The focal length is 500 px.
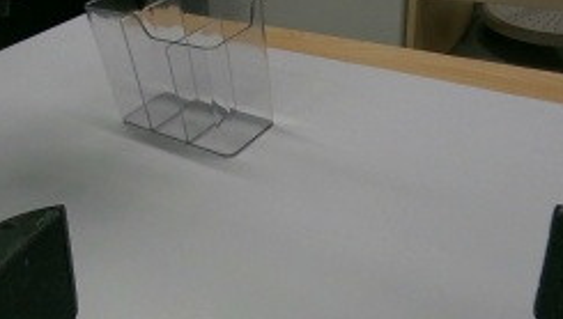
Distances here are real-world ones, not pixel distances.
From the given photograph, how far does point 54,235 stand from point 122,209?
26.0 centimetres

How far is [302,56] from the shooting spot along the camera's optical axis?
0.51 metres

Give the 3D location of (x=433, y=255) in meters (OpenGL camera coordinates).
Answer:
(0.083, -0.053, -0.275)

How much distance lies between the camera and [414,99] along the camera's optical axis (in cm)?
41.6

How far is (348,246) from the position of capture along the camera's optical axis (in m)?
0.28

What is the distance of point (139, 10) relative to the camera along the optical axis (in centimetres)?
40.0

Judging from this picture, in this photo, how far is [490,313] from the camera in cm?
24.1

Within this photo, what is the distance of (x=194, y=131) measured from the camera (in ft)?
1.23

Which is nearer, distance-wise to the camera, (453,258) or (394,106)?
(453,258)

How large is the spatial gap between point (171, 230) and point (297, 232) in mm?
79

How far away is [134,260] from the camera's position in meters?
0.29

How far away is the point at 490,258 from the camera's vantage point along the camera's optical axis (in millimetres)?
270

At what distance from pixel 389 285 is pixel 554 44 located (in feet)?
5.78

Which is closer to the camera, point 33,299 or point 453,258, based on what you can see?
point 33,299

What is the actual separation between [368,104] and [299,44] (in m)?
0.19

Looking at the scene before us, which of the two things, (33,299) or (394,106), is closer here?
(33,299)

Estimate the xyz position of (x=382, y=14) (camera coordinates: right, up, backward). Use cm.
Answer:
(30.7, 44.0, -156.9)
